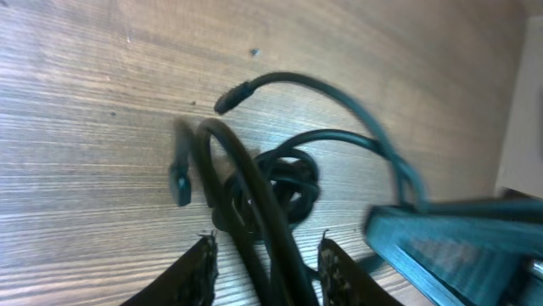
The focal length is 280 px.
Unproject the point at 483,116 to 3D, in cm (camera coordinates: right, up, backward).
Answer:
(48.0, 8.6, -61.8)

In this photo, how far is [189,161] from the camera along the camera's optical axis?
0.806 ft

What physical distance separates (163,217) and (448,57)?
534 millimetres

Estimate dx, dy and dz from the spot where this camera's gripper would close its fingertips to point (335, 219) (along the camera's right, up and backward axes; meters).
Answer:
(0.087, -0.055, -0.277)

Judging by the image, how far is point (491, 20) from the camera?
1.881 feet

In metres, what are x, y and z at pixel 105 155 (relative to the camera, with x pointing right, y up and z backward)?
(-0.127, -0.001, -0.208)

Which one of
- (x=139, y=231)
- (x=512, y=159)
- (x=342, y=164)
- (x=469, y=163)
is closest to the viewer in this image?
(x=139, y=231)

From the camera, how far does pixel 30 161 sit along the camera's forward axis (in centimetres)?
18.3

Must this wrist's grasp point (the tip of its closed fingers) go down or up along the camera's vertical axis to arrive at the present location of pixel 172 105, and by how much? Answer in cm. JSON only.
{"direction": "up", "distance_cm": 7.4}

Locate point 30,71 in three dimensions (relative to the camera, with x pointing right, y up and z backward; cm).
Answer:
(-15.7, 5.3, -17.7)

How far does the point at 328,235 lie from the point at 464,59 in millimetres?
447

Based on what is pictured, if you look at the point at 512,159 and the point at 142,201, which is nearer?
the point at 142,201

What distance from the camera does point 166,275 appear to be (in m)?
0.065

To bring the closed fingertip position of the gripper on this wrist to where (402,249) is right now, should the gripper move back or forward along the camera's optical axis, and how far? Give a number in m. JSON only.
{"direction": "forward", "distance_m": 0.028}

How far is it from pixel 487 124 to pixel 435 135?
0.815 feet

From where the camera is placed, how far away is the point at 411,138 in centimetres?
45.7

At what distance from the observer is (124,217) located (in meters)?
0.221

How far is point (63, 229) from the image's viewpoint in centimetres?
19.9

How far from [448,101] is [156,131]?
20.51 inches

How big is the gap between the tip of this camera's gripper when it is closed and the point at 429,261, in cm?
7.5

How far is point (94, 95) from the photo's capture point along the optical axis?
19.9 centimetres

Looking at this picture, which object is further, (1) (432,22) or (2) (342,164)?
(1) (432,22)

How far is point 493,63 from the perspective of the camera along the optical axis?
610 mm

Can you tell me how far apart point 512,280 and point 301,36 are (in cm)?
26.8

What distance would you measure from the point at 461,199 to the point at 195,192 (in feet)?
2.031

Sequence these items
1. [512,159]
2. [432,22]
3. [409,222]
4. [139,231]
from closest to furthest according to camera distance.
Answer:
[409,222], [139,231], [432,22], [512,159]

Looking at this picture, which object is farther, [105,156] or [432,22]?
[432,22]
